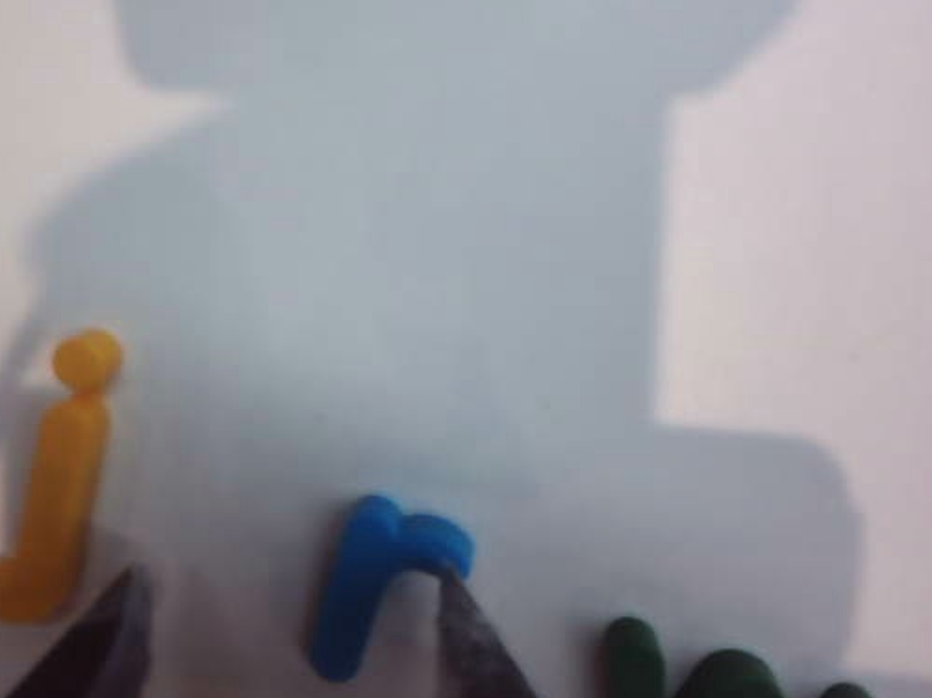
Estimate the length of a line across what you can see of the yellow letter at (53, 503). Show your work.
Physical size ≈ 4.1 cm
Endpoints: (11, 623), (112, 336)
Apparent size = √((112 − 11)² + (623 − 336)²) = 304 px
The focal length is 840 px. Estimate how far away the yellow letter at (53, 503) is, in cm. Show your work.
Depth = focal length × physical size ÷ apparent size = 840 × 4.1 ÷ 304 = 11.3 cm
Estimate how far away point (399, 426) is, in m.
0.11
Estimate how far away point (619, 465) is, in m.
0.10
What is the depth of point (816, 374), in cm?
10.0
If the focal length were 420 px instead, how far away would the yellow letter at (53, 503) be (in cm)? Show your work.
Depth = focal length × physical size ÷ apparent size = 420 × 4.1 ÷ 304 = 5.7 cm
